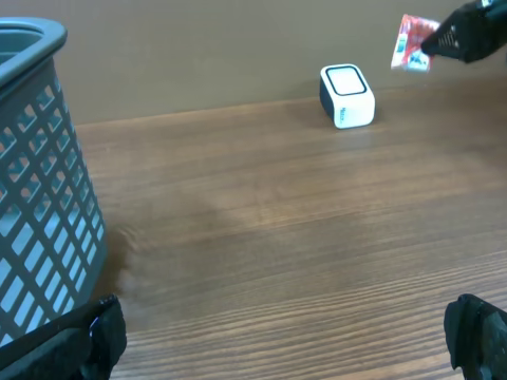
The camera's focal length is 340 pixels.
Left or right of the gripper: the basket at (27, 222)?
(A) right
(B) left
B
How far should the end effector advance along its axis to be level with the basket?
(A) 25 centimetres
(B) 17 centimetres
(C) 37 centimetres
B
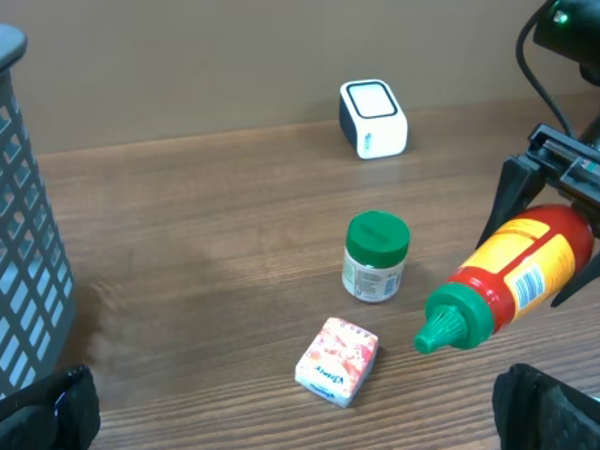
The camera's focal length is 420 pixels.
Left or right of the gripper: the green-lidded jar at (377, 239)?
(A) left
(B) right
B
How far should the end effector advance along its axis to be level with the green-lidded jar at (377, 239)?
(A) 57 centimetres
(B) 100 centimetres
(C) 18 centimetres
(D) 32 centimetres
D
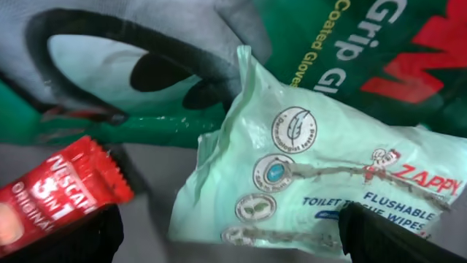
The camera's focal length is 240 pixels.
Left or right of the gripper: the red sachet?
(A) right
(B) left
B
